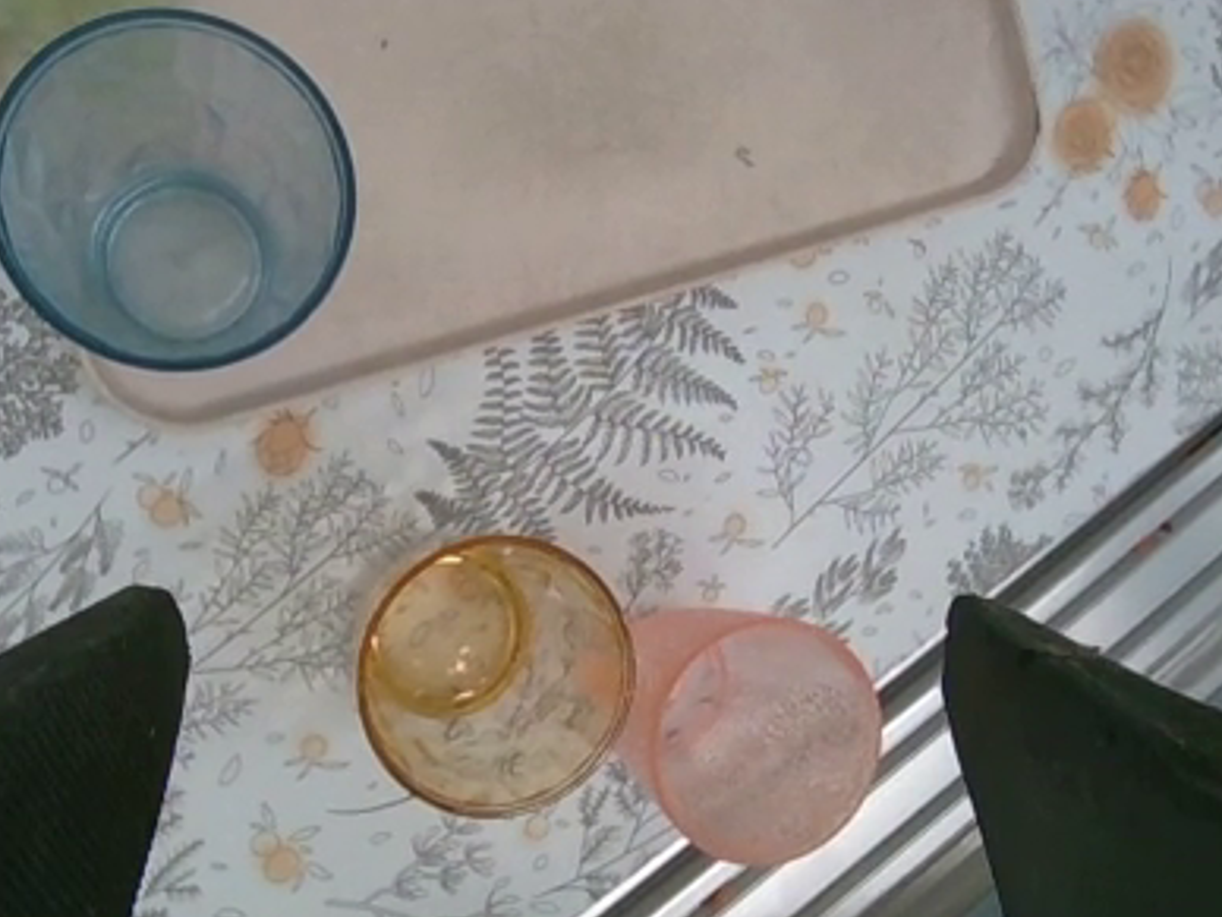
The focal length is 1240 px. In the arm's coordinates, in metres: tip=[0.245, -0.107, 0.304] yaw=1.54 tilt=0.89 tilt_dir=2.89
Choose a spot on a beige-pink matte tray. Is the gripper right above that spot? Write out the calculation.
Beige-pink matte tray: pixel (618, 74)
Spot straight below the gripper: (346, 512)
Offset right in the image ≈ 0.099 m
Offset up in the image ≈ 0.162 m
Image right, in the arm's axes = (cos(yaw), sin(yaw)) = (cos(1.54), sin(1.54)) = (0.031, 1.000)
Image up, in the arm's axes = (-sin(yaw), cos(yaw)) = (-1.000, 0.031)
Move = offset right × image right + offset up × image up = 0.099 × (0.031, 1.000) + 0.162 × (-1.000, 0.031) = (-0.159, 0.104) m
Goal = tip + move = (0.245, -0.107) + (-0.159, 0.104) = (0.086, -0.003) m
Length of the move = √((-0.159)² + 0.104²) = 0.190 m
Lined up (within 0.02 m)? 0.190 ≥ 0.02, so no
